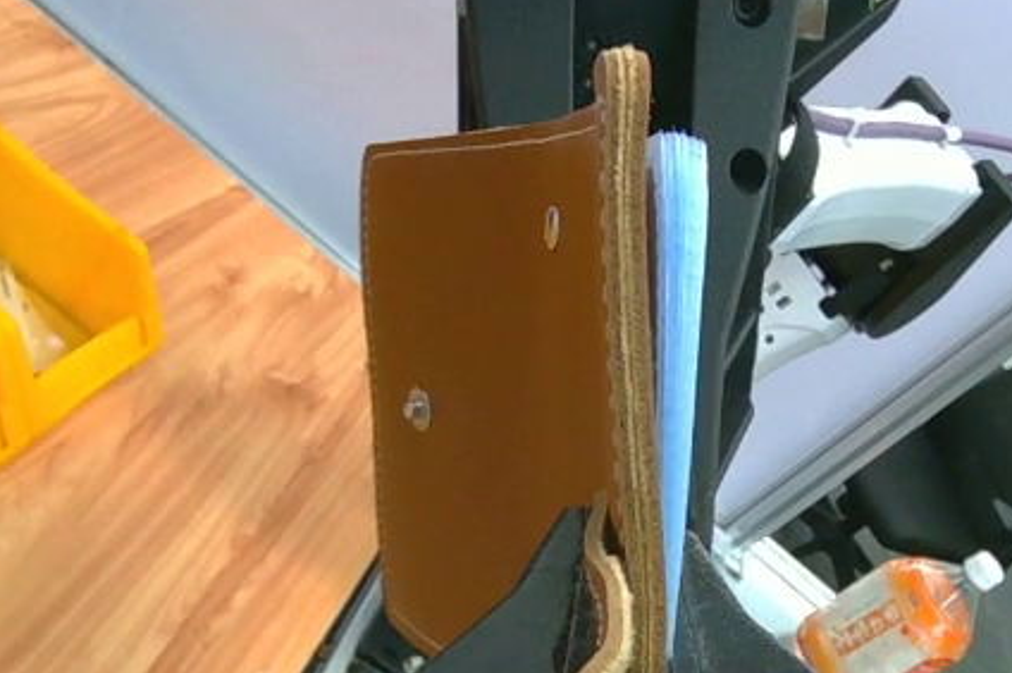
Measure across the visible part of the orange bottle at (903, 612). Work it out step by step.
Real span ≈ 10.2 cm
Edge pixels: (874, 569), (940, 668)
Span in the image = √((940 − 874)² + (668 − 569)²) = 119 px
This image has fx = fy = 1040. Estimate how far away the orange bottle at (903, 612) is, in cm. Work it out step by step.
Depth = focal length × real span / span in the image = 1040 × 10.2 / 119 = 89.1 cm
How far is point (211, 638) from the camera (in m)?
0.574
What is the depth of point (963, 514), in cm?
265.1
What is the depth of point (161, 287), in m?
0.708
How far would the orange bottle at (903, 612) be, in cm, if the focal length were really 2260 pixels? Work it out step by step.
Depth = focal length × real span / span in the image = 2260 × 10.2 / 119 = 193.7 cm
